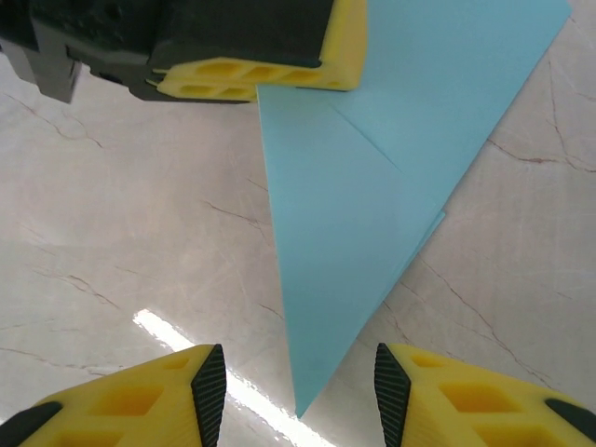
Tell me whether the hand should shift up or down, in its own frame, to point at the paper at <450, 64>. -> up
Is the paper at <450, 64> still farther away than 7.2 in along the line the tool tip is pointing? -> nope
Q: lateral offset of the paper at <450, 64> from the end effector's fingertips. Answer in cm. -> right 6.4
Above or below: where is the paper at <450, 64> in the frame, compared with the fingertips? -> above
